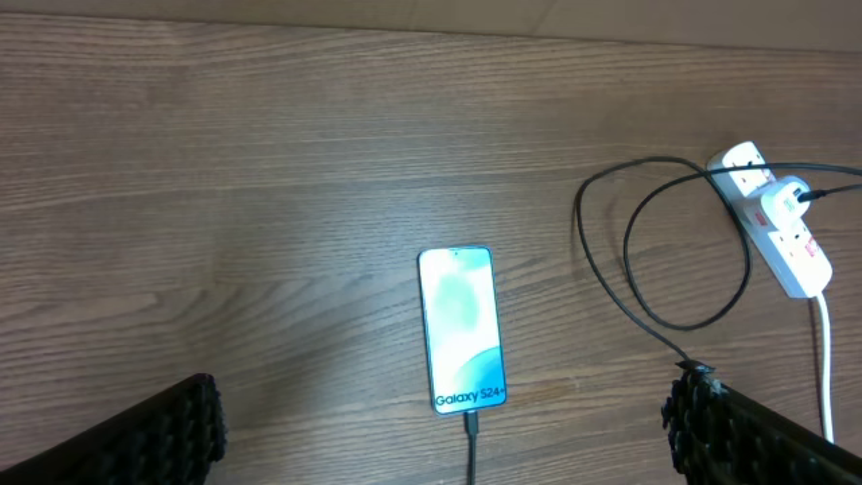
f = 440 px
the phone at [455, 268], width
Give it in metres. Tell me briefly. The phone at [455, 268] measures 0.075 m across.
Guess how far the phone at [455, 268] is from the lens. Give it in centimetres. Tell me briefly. The distance between the lens and the phone at [455, 268] is 43.6 cm.
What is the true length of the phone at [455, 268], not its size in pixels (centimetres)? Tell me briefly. Tip to tip, the phone at [455, 268] measures about 15.8 cm.
